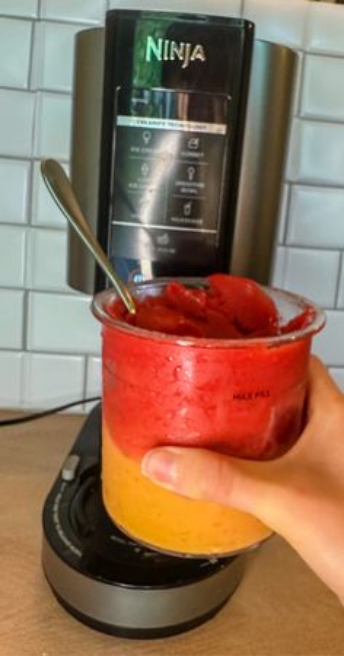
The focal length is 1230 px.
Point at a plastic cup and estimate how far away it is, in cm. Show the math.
Pixel: (194, 416)
Edge pixels: (145, 544), (267, 287)
Span in pixels = sqrt((267 - 145)^2 + (544 - 287)^2) = 284 px
True span: about 13.1 cm
Distance from the camera = focal length * true span / span in pixels = 1230 * 13.1 / 284 = 56.7 cm
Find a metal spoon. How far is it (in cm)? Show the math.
Pixel: (80, 223)
Edge pixels: (44, 159), (134, 312)
Span in pixels = sqrt((134 - 44)^2 + (312 - 159)^2) = 178 px
True span: about 8.8 cm
Distance from the camera = focal length * true span / span in pixels = 1230 * 8.8 / 178 = 60.8 cm
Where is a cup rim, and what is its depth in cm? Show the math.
Pixel: (207, 341)
Edge pixels: (91, 309), (324, 324)
Span in pixels = sqrt((324 - 91)^2 + (324 - 309)^2) = 233 px
True span: about 11.1 cm
Distance from the camera = focal length * true span / span in pixels = 1230 * 11.1 / 233 = 58.6 cm
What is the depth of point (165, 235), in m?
0.749
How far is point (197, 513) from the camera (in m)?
0.581
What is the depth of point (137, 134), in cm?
73.2
